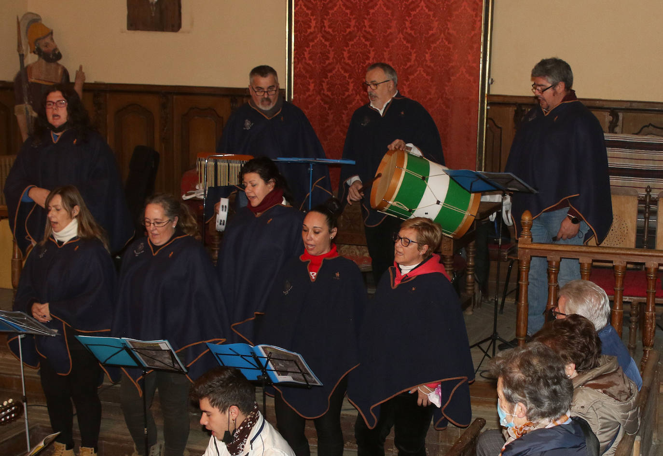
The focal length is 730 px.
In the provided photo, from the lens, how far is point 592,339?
2.86 metres

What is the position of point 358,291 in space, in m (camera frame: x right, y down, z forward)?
(0.14, 0.34, 3.83)

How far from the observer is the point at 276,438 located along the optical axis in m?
3.17

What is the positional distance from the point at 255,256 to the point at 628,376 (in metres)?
2.10

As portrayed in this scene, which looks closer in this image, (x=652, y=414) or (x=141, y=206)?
(x=652, y=414)

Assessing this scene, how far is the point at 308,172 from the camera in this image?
208 inches

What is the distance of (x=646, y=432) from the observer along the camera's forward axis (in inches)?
138

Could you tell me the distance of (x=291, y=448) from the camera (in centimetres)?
353

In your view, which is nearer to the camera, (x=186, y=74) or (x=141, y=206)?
(x=141, y=206)

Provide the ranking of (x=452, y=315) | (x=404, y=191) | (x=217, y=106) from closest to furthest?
1. (x=452, y=315)
2. (x=404, y=191)
3. (x=217, y=106)

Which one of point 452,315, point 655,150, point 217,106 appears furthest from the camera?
point 217,106

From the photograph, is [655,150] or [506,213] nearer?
[506,213]

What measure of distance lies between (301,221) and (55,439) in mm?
1994

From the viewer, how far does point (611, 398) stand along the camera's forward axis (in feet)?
9.29

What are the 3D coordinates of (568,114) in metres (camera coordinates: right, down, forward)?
(1.47, -0.70, 4.51)

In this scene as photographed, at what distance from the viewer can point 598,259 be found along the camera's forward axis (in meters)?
4.13

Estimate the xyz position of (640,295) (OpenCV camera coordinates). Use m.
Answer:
(1.97, 0.43, 4.64)

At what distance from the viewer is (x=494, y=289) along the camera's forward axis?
6641 millimetres

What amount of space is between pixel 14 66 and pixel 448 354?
21.7 feet

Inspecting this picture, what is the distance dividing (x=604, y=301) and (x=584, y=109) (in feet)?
5.58

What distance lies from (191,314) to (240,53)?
14.4 ft

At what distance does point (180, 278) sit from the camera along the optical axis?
410 centimetres

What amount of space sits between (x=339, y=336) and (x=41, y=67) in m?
5.76
